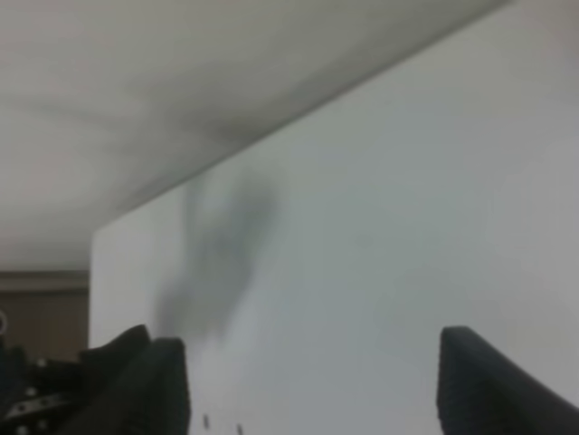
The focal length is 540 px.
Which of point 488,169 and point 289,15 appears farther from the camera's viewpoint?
point 289,15

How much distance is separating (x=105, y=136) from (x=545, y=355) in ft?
1.16

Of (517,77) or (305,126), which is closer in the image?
(517,77)

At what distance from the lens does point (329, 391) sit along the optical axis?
1.007ft

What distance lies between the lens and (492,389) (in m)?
0.09

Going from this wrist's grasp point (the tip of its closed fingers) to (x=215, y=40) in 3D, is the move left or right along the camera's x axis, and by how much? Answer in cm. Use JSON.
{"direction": "left", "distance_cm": 4.5}

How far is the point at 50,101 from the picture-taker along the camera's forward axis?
0.37 m

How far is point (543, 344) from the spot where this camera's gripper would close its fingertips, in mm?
120

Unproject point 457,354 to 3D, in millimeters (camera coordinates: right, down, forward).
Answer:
(33, 26, 106)

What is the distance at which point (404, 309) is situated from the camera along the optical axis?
26.0cm

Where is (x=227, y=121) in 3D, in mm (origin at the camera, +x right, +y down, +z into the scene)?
(-45, -75, 413)

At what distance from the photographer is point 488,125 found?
22.5 centimetres

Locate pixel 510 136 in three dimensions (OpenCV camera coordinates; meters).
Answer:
(0.087, -0.033, 0.215)

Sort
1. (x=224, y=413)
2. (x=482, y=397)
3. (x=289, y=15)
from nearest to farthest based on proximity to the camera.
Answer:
1. (x=482, y=397)
2. (x=289, y=15)
3. (x=224, y=413)

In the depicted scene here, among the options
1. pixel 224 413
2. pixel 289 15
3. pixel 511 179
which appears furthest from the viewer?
pixel 224 413

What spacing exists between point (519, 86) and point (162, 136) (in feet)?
0.97

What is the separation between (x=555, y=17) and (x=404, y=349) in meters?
0.15

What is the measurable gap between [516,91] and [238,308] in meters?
0.26

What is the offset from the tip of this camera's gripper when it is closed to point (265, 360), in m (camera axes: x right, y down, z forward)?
(-0.019, 0.063, 0.247)

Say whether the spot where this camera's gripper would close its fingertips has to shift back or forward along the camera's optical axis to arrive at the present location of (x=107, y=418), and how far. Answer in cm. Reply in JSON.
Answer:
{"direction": "back", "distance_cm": 3.4}

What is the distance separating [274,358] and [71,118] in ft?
0.74

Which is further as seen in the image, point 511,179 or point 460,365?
point 511,179

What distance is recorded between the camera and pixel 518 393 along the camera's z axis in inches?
3.45

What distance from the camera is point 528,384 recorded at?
0.297 feet

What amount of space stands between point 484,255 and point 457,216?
0.02 metres

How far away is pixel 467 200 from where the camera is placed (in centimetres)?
23.2

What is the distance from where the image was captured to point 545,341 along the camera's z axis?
19.9 centimetres
